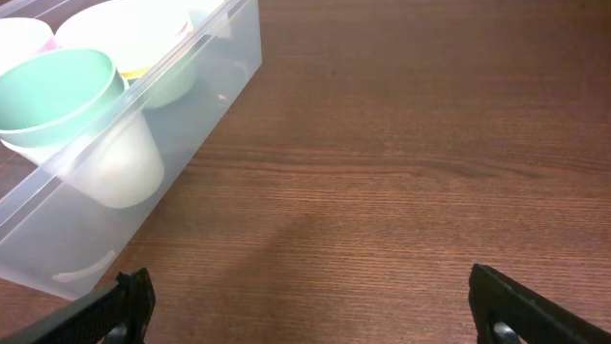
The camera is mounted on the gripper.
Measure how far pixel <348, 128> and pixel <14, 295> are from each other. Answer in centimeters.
29.0
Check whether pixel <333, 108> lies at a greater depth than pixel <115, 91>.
yes
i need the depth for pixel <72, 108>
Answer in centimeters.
21.9
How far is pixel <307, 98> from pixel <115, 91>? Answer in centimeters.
18.9
